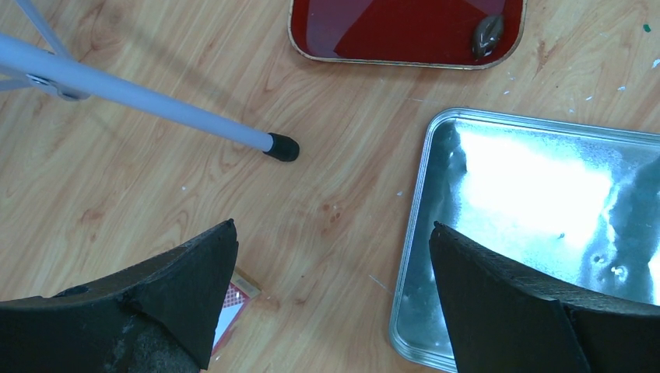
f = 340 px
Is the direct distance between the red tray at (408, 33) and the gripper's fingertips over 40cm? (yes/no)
No.
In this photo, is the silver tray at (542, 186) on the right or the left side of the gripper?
right
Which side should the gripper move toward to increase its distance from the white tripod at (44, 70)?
right
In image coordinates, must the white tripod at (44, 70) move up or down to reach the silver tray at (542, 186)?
down
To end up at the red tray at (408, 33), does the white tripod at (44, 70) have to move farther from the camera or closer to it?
farther
